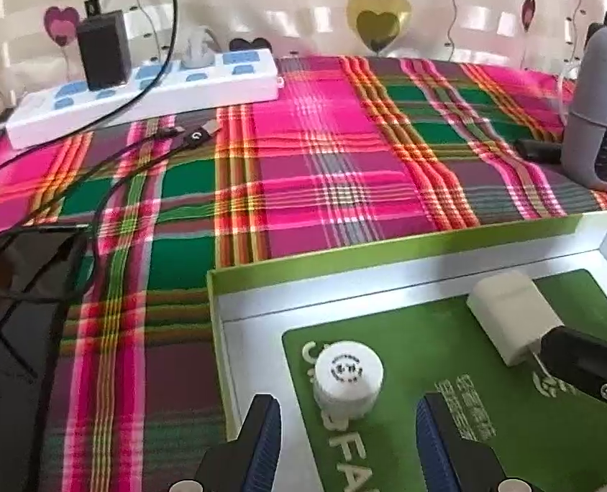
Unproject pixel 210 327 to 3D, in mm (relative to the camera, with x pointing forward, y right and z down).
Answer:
(202, -44, 37)

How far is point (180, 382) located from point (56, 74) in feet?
1.354

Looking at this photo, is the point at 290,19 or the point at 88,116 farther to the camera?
the point at 290,19

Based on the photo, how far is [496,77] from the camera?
45.2 centimetres

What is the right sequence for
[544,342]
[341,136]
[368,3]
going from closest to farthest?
1. [544,342]
2. [341,136]
3. [368,3]

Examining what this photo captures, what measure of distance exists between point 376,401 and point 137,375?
10.6 centimetres

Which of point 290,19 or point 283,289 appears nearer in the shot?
point 283,289

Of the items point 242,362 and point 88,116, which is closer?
point 242,362

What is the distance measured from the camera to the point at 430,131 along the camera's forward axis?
342mm

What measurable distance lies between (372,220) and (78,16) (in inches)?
15.01

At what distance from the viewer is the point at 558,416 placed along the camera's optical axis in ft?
0.535

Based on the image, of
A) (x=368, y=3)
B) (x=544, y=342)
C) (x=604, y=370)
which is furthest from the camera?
(x=368, y=3)

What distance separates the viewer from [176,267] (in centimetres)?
22.8

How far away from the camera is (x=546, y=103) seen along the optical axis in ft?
1.360

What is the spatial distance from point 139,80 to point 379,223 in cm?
26.2

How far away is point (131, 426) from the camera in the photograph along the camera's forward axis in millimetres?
166

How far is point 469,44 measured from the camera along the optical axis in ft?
1.525

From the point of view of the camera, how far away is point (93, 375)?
183 mm

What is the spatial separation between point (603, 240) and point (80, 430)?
309 mm

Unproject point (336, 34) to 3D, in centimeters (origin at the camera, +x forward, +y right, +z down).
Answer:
(44.4, 3.2, -23.3)

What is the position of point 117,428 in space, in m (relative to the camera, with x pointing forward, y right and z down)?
(0.165, -0.081, 0.075)

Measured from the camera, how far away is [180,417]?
6.66 inches

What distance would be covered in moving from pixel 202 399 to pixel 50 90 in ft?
1.187
